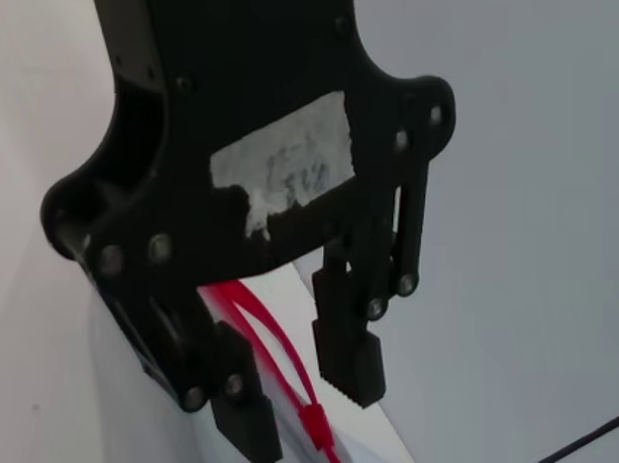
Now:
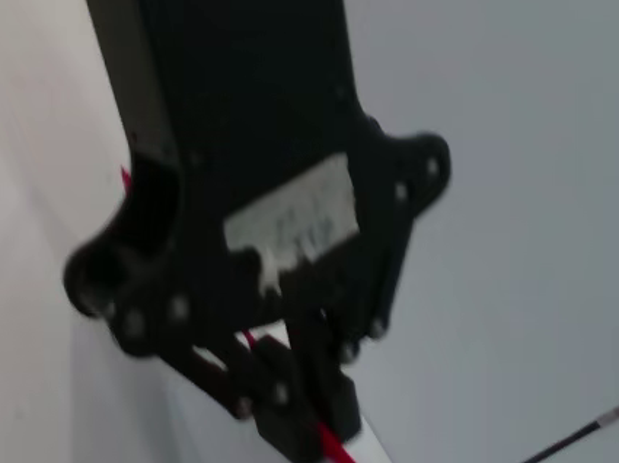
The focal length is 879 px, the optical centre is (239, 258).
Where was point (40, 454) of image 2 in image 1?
[46, 441]
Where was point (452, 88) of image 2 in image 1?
[474, 71]
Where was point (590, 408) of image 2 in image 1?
[616, 402]
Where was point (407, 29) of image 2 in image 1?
[428, 12]
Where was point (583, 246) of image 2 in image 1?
[609, 234]
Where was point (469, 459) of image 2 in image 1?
[490, 454]
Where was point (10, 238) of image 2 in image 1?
[22, 223]
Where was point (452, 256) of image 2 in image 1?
[473, 245]
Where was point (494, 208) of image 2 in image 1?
[517, 196]
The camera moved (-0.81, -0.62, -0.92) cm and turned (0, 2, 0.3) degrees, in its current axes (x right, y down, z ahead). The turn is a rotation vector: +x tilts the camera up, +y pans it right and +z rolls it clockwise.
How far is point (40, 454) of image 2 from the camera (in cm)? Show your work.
Match in image 1: (46, 441)
Lens distortion: small
Without the rotation = (46, 441) rotated by (0, -2, -0.3) degrees = (15, 444)
Parallax in x = 15 - 40 = -25 px
Pixels from centre = 15 - 239 = -224 px
Depth = (focal length * move right - pixels from centre * move ahead) / parallax = (879 * (-0.81) - (-224) * (-0.92)) / (-25) = (-711.99 - 206.08) / (-25) = -918.07 / (-25) = 36.7 cm
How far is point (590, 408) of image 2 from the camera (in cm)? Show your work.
Match in image 1: (616, 402)
Lens distortion: small
Without the rotation = (616, 402) rotated by (0, -2, -0.3) degrees = (581, 398)
Parallax in y = 398 - 408 = -10 px
Pixels from centre = 398 - 258 = 140 px
Depth = (focal length * move down - pixels from centre * move ahead) / parallax = (879 * (-0.62) - 140 * (-0.92)) / (-10) = (-544.98 - (-128.8)) / (-10) = -416.18 / (-10) = 41.6 cm
